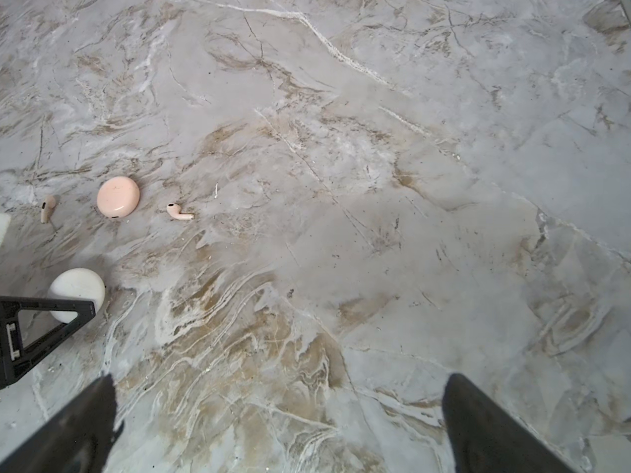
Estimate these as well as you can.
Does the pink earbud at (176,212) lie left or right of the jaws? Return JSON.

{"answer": "left"}

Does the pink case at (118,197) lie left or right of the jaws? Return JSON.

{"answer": "left"}

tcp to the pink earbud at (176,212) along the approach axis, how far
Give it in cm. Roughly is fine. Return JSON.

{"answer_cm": 28}

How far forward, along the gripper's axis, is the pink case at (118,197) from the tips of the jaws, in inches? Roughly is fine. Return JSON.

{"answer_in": 12}

